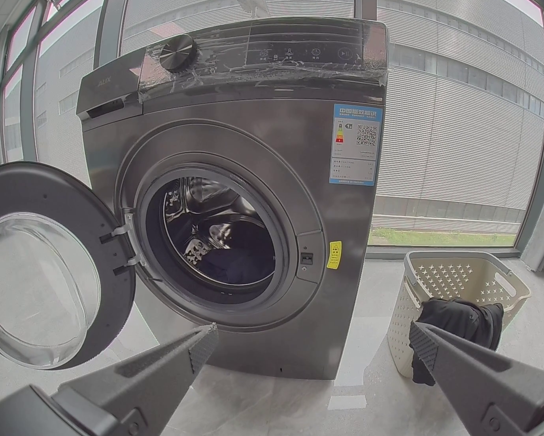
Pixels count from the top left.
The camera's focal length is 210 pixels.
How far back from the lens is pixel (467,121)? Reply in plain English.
Pixel (467,121) lies at roughly 76.0 cm from the camera.
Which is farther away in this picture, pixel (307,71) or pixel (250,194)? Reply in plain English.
Comparing how far pixel (307,71) and pixel (250,194) are from the camera, the farther is pixel (250,194).
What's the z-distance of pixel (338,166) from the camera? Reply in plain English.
Looking through the camera, pixel (338,166) is about 27.4 cm away.
